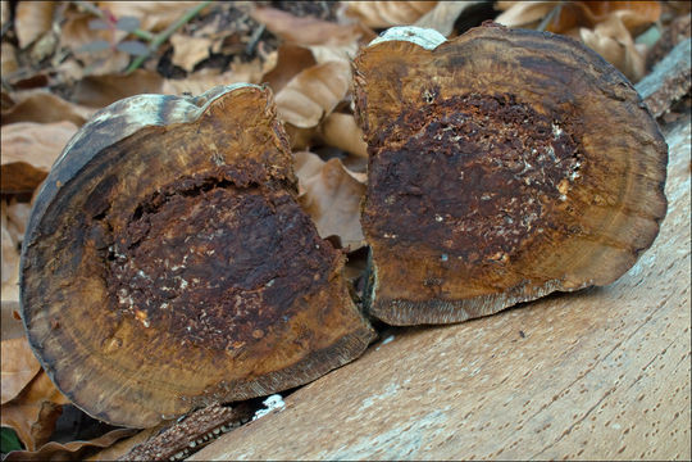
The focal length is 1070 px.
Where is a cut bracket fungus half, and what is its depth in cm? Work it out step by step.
Location: (182, 262)
Endpoints: (131, 98), (223, 401)
Span in the image = √((223 − 131)² + (401 − 98)²) = 317 px
True span ≈ 8.5 cm
Distance from the camera = focal length × true span / span in the image = 1070 × 8.5 / 317 = 28.7 cm
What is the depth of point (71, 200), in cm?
27.2
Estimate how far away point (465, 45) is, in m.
0.287
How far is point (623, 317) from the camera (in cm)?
29.1
